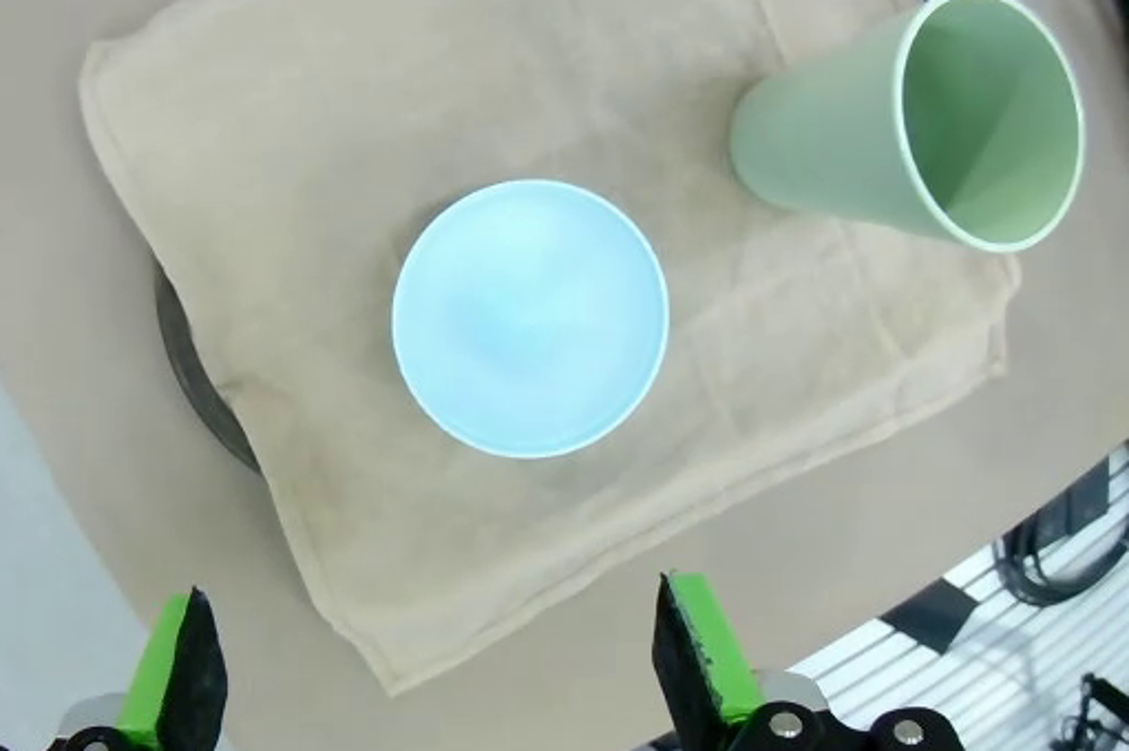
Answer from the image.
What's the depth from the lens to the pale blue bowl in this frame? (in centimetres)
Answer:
36.9 centimeters
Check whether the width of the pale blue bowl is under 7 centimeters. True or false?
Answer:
False
